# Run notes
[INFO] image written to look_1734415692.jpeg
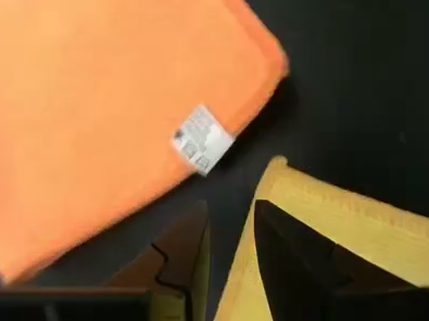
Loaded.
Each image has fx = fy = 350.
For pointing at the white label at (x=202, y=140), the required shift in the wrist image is up.
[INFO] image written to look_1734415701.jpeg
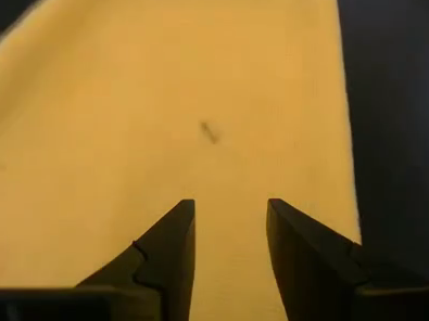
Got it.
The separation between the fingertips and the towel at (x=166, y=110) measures 9 cm.
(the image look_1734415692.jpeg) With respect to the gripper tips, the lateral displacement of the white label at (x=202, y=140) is 1 cm left.
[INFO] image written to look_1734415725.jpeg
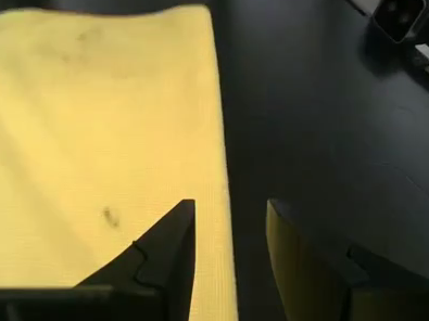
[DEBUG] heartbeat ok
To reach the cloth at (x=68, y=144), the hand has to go left.
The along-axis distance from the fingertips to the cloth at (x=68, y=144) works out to 14 cm.
